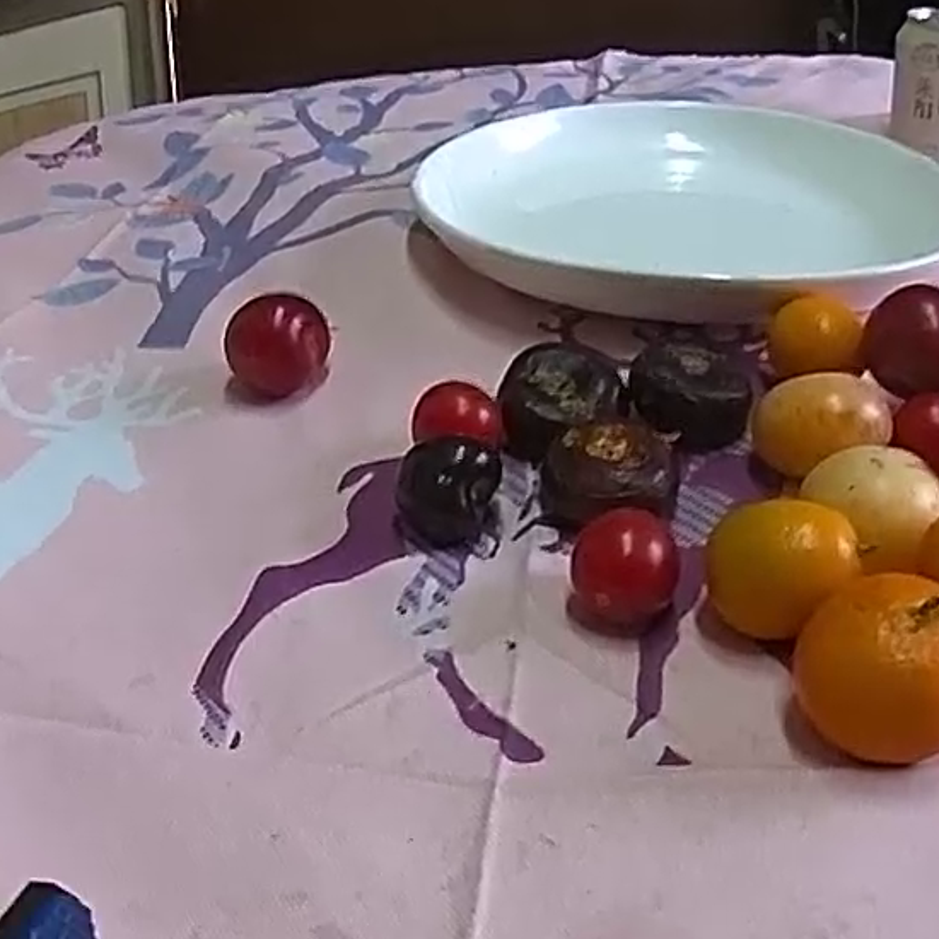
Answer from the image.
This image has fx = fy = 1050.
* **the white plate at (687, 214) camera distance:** 48.1 centimetres.
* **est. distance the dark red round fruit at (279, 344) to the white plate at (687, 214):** 22.4 centimetres.
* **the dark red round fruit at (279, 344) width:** 3.9 centimetres.
